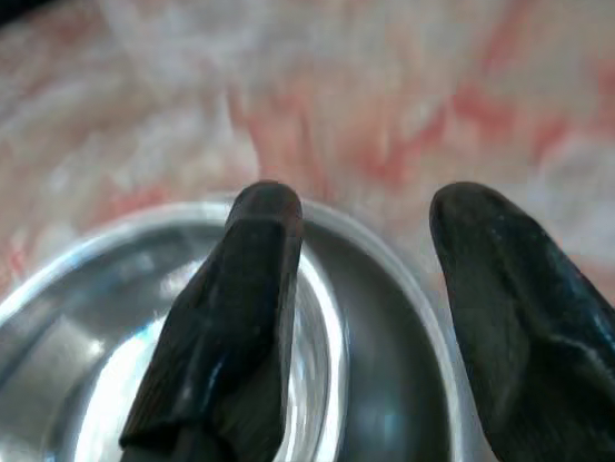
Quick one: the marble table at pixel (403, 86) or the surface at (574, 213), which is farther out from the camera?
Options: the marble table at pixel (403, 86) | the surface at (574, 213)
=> the marble table at pixel (403, 86)
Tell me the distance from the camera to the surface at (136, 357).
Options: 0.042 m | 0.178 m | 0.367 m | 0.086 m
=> 0.178 m
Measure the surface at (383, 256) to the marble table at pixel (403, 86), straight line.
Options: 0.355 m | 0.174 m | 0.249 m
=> 0.174 m
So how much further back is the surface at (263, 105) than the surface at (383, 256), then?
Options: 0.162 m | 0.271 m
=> 0.162 m
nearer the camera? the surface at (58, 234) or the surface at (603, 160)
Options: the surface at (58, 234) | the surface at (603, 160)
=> the surface at (603, 160)
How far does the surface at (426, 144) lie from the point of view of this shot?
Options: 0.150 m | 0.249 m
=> 0.249 m
